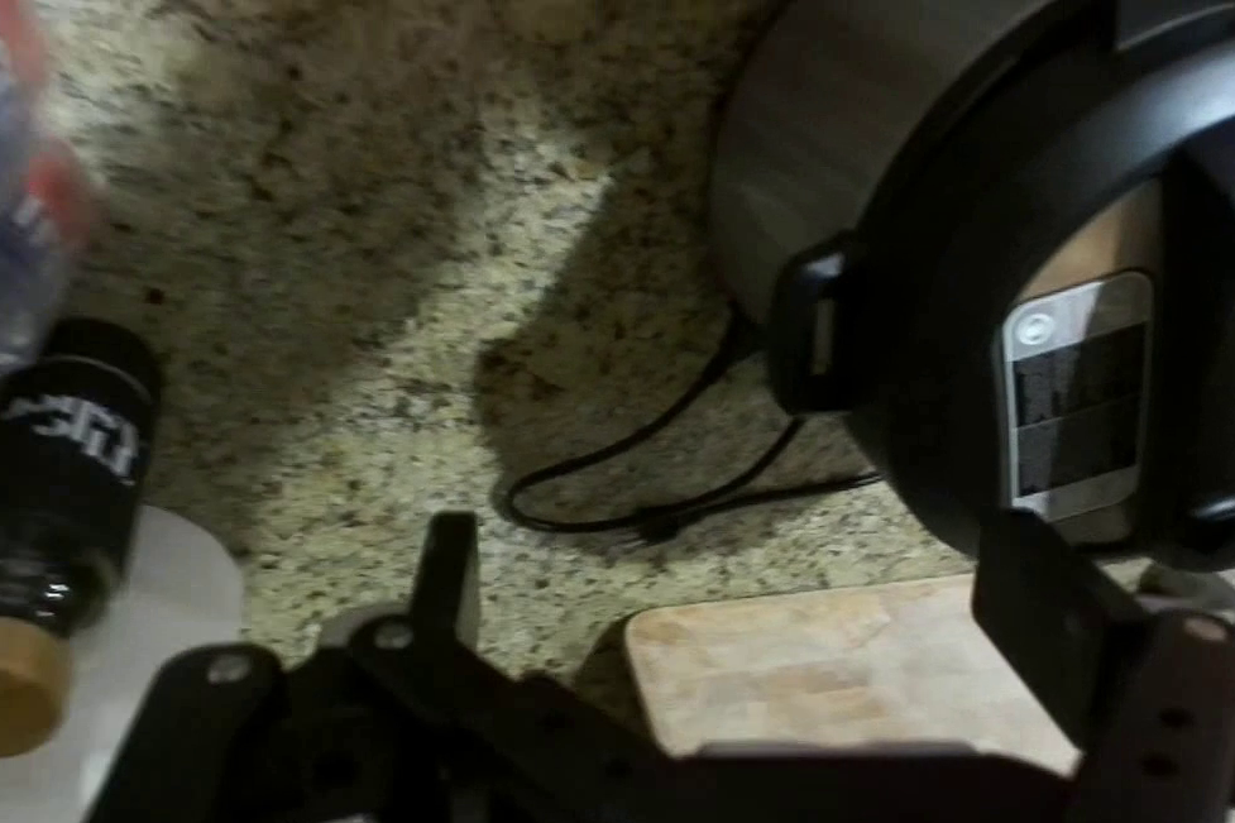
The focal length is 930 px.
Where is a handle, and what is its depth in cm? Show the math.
Pixel: (810, 390)
Endpoints: (806, 412), (813, 247)
Size in pixels = √((813 − 806)² + (412 − 247)²) = 165 px
Physical size ≈ 6.3 cm
Distance = focal length × physical size / size in pixels = 930 × 6.3 / 165 = 35.5 cm
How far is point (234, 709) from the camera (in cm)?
10.0
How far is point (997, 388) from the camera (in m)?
0.308
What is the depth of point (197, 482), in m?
0.524
